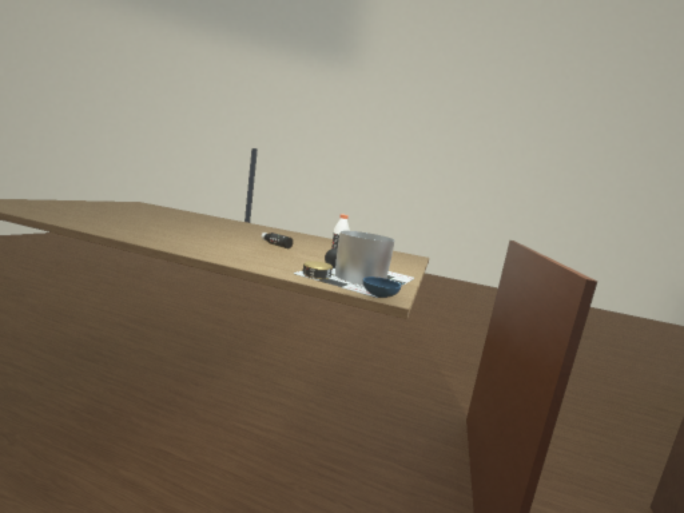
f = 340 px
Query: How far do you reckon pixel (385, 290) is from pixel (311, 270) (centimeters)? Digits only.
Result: 22
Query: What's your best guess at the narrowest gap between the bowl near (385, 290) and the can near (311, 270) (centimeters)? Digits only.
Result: 11
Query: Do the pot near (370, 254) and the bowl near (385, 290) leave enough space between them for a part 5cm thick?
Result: Nope
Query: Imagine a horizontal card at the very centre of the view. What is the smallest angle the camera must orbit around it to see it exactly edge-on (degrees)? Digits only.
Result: 10
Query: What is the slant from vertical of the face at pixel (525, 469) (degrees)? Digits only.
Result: 1
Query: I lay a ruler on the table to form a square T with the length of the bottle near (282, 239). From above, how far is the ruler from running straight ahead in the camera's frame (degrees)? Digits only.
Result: 33
